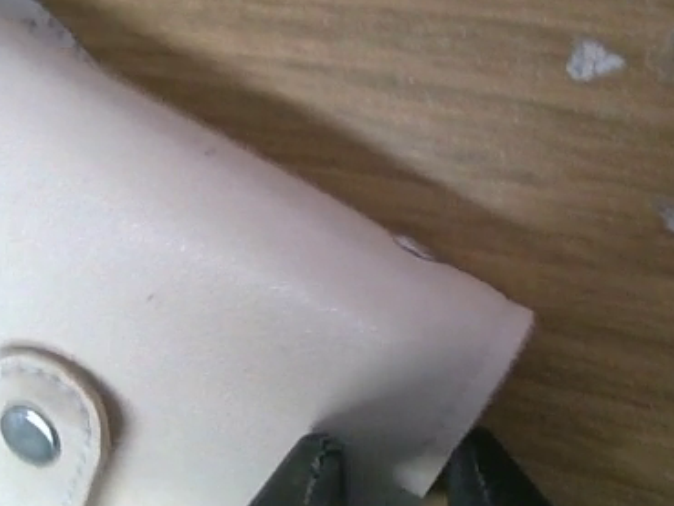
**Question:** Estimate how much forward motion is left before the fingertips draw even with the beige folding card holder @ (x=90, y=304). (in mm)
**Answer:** 7 mm from the fingertips.

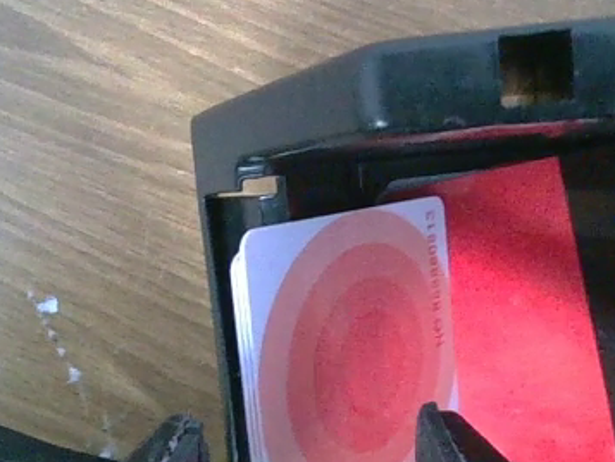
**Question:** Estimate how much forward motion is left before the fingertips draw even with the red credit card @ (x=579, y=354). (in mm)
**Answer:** 31 mm from the fingertips.

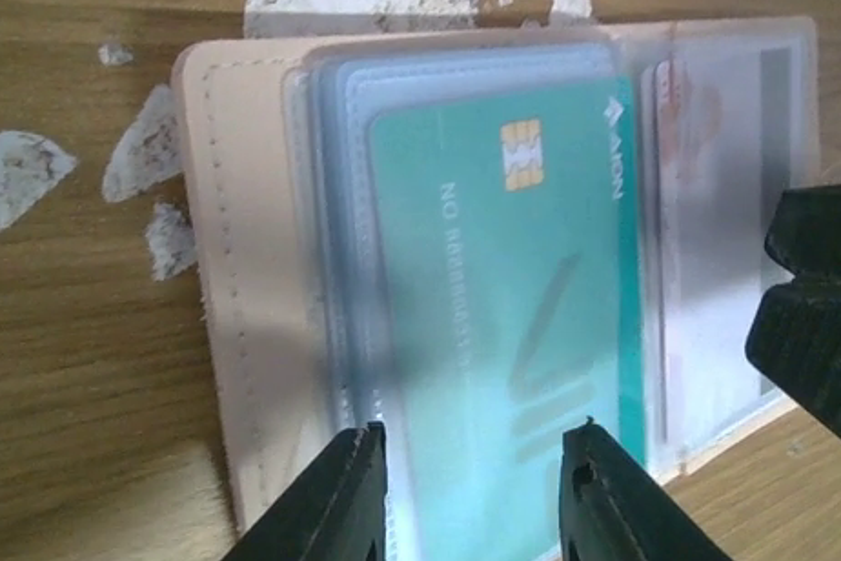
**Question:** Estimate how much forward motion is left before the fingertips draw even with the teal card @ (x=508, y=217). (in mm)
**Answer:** 34 mm from the fingertips.

